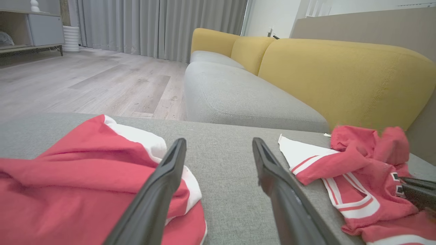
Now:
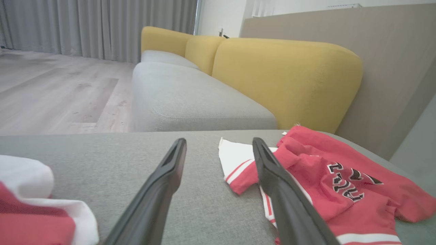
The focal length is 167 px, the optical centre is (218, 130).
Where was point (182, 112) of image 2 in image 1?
[235, 108]
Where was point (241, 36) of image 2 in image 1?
[292, 36]
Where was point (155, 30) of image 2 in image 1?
[205, 31]
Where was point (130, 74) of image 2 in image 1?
[181, 72]
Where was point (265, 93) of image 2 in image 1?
[317, 96]
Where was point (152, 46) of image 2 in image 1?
[201, 47]
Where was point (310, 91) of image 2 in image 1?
[371, 97]
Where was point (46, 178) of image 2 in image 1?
[162, 145]
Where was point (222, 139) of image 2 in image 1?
[281, 136]
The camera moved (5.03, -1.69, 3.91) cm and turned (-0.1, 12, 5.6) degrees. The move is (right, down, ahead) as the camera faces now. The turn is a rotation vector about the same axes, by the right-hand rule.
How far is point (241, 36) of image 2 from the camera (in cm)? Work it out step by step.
In image 1: (292, 36)
Lens distortion: small
Without the rotation = (292, 36) rotated by (0.1, -12, -5.6) degrees = (245, 37)
Disparity in x = 245 - 241 = 4 px, too small to triangulate
Depth: about 171.8 cm
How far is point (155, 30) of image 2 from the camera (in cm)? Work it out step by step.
In image 1: (205, 31)
Lens distortion: small
Without the rotation = (205, 31) rotated by (0.1, -12, -5.6) degrees = (158, 30)
Disparity in x = 158 - 155 = 3 px, too small to triangulate
Depth: about 237.3 cm
